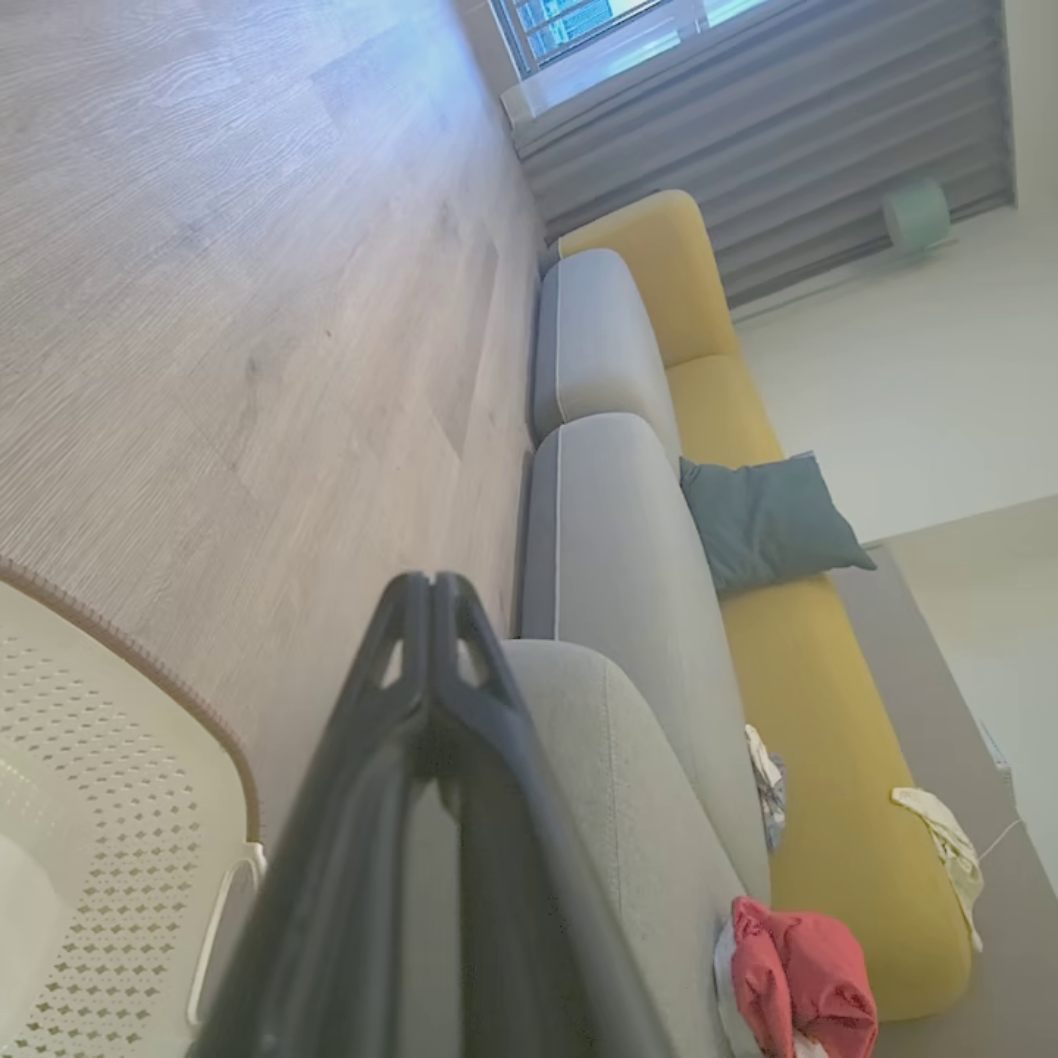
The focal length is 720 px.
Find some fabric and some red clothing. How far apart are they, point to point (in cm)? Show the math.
Fabric: pixel (778, 534), depth ≈ 198.1 cm
Red clothing: pixel (803, 994), depth ≈ 56.4 cm
Difference in the image plane ≈ 70.3 cm
Depth difference = 198.1 - 56.4 = 141.7 cm
Total distance = √(difference in the image plane² + depth difference²) = √(70.3² + 141.7²) = 158.2 cm
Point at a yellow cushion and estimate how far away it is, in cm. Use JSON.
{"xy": [855, 861], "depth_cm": 139.3}
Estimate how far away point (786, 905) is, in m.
1.383
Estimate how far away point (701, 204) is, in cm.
358.4
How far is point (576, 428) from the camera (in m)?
1.901
